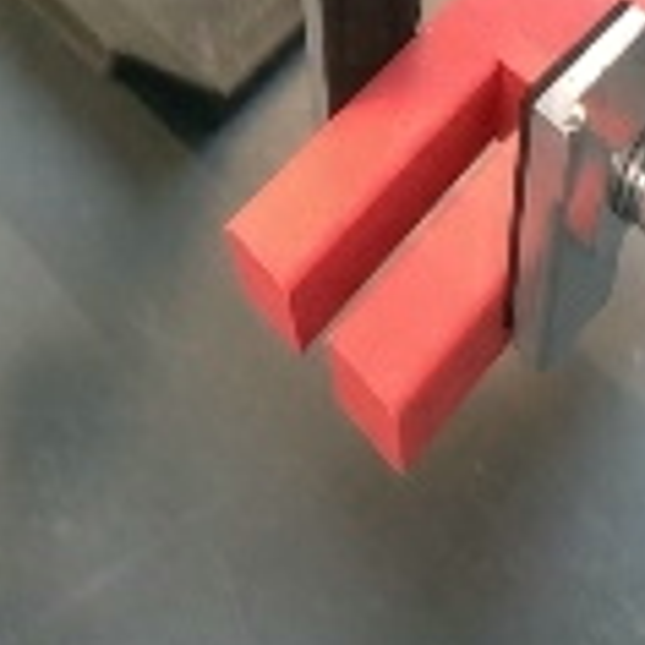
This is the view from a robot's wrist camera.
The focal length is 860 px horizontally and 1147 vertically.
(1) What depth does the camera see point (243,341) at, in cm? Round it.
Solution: It's 21 cm away.
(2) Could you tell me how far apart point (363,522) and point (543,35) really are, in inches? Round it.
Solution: roughly 3 in
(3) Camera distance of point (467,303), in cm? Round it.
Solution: Around 13 cm.
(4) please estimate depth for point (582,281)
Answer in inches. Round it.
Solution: It's roughly 5 in from the lens.
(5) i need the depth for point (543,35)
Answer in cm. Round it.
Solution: That's 16 cm.
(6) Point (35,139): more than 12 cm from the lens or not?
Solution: Yes.
